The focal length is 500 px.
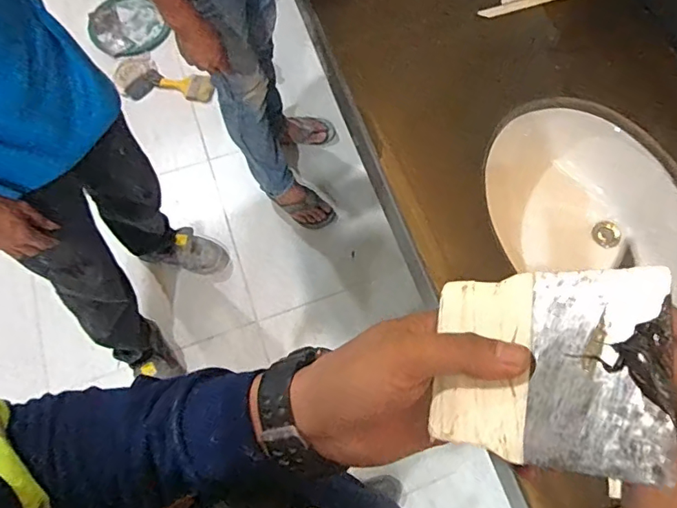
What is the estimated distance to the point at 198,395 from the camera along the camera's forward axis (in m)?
0.309

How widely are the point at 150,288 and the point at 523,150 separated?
4.022 ft

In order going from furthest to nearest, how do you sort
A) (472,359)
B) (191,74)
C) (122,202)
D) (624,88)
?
1. (191,74)
2. (122,202)
3. (624,88)
4. (472,359)

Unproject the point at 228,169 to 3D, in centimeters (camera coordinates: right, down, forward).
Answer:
(-36.9, -28.8, 176.1)

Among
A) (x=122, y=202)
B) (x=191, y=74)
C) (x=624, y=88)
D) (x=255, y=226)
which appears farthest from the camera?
(x=191, y=74)

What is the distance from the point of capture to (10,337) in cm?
166.3

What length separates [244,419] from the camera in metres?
0.294

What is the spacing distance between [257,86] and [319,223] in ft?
1.654

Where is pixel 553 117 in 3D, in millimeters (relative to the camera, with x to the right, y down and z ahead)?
(393, -248, 876)

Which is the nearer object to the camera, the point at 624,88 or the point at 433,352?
the point at 433,352

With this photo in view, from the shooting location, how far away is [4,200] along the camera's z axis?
2.851 ft

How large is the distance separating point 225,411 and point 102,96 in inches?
32.43

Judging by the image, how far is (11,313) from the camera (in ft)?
5.527

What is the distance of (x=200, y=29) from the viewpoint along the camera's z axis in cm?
97.9

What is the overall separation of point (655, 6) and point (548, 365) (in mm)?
988

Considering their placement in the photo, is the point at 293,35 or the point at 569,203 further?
the point at 293,35

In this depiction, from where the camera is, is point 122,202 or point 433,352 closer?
point 433,352

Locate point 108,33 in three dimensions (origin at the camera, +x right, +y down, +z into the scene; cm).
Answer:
(-91.4, -88.7, 212.4)

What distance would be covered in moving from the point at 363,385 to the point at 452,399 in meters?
0.045

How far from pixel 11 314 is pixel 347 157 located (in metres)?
1.185

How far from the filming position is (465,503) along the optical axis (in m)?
1.351

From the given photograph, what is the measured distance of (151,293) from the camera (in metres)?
1.648

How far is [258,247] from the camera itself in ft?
5.447
